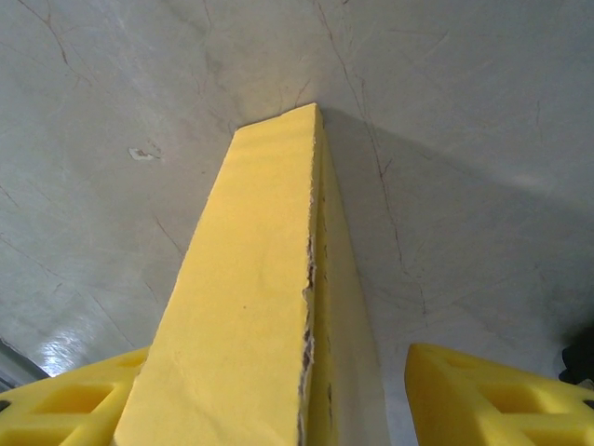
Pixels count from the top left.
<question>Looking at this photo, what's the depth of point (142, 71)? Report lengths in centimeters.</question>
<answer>11.7cm.</answer>
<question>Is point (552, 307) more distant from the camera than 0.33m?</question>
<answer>No.</answer>
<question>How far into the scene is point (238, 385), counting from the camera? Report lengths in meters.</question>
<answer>It's 0.057m away.</answer>
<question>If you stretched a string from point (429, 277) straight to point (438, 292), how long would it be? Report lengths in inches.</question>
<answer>My estimate is 0.5in.</answer>
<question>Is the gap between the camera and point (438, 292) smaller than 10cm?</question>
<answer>No.</answer>
